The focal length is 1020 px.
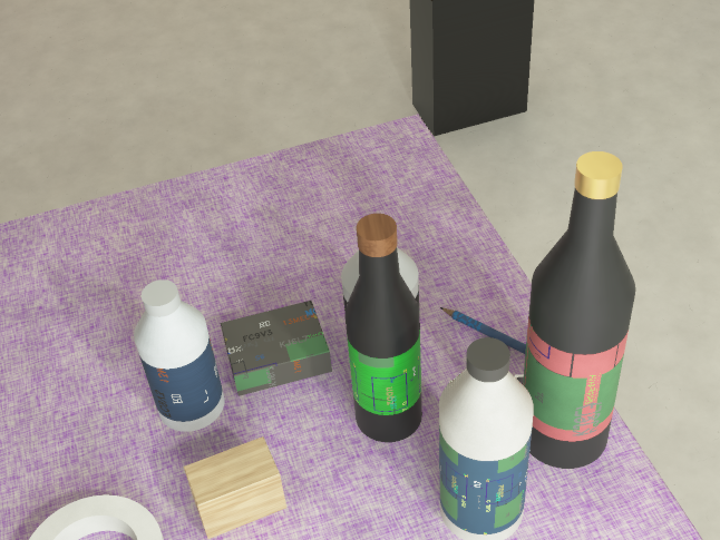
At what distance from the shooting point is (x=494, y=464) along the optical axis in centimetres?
74.1

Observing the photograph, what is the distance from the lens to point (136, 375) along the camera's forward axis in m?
0.966

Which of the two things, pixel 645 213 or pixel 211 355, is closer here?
pixel 211 355

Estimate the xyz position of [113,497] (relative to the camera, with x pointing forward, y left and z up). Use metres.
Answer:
(0.844, 0.205, -0.189)

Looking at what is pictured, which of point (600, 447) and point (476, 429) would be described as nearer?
point (476, 429)

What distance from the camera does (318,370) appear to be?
3.106 ft

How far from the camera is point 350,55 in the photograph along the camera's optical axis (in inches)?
97.75

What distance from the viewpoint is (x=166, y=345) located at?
0.840m

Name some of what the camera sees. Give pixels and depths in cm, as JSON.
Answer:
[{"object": "box", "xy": [275, 347], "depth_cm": 94.0}, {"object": "bottle", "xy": [383, 337], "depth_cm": 79.7}, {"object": "block", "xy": [235, 487], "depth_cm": 81.2}]

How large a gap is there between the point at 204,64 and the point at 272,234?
150.6 centimetres

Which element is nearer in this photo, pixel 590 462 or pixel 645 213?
pixel 590 462

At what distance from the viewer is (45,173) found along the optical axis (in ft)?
7.311

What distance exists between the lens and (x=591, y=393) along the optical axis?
0.794m

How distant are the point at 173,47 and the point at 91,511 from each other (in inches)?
74.77

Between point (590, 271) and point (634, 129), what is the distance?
5.197 ft

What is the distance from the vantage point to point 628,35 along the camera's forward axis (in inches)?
97.27

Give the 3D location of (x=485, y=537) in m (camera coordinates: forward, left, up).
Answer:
(0.813, -0.100, -0.213)

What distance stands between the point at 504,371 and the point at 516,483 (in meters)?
0.118
